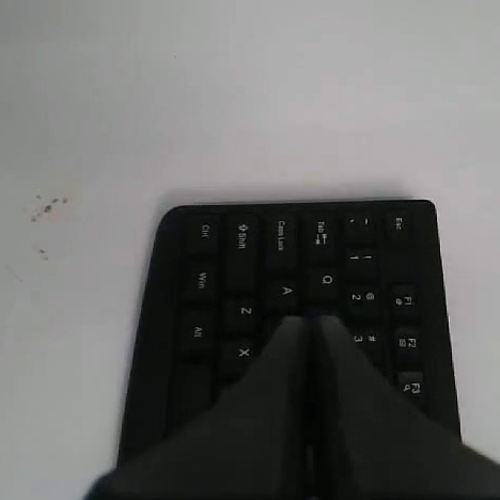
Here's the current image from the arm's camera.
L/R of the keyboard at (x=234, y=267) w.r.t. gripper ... left
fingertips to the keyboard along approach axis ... 13 centimeters
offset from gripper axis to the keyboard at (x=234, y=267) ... 3 centimeters left, then 3 centimeters down
